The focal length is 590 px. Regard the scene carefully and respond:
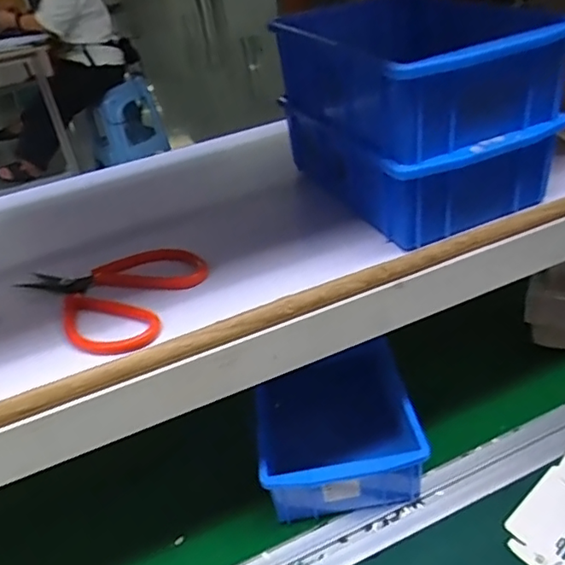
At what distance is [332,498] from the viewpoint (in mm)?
483

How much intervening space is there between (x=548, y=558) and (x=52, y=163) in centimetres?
260.7

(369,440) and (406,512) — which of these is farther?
(369,440)

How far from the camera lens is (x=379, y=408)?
591mm

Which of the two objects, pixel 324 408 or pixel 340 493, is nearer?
pixel 340 493

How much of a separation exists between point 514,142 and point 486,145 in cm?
1.9

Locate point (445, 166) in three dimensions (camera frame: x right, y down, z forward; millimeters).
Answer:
(101, -71, 358)

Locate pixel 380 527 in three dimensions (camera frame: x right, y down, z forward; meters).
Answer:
(0.080, 0.199, 0.484)

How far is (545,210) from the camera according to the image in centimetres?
39.8

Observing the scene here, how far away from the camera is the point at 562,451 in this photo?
51.1 centimetres

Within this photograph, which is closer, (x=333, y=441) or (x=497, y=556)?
(x=497, y=556)

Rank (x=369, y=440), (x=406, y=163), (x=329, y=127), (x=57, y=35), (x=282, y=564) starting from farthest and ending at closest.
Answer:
1. (x=57, y=35)
2. (x=369, y=440)
3. (x=282, y=564)
4. (x=329, y=127)
5. (x=406, y=163)

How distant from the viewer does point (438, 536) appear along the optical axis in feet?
1.511

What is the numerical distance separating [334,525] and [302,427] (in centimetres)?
14.9

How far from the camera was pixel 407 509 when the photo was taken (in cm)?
49.4

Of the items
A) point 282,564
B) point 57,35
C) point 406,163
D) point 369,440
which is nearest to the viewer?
point 406,163

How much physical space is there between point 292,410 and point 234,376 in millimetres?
72

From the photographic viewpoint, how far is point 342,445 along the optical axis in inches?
24.18

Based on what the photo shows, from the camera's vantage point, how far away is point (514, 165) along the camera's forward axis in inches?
14.91

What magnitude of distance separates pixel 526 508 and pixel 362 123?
12.81 inches

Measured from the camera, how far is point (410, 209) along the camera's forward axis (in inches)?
14.64

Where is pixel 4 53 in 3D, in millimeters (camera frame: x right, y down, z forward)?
(-1134, -936, 2403)

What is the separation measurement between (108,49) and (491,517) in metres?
2.596
